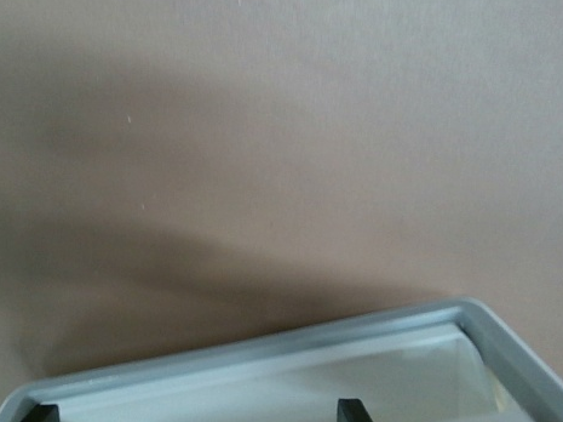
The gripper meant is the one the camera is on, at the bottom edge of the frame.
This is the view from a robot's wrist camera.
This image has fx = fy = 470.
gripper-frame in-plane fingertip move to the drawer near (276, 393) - 34 mm right, then 31 mm down
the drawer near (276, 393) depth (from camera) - 252 mm
